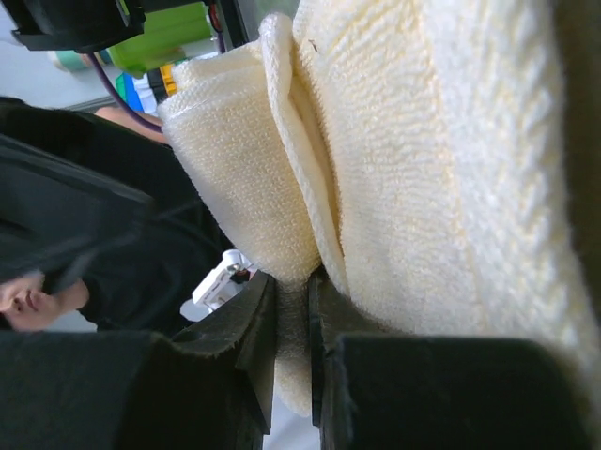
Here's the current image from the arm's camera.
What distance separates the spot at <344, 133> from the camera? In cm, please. 9.8 cm
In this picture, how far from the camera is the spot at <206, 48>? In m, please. 1.084 m
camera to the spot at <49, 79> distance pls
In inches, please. 92.0 in
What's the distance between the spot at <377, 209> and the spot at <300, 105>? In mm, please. 44 mm
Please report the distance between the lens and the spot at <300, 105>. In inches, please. 4.5 in
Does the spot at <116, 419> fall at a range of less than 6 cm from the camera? yes
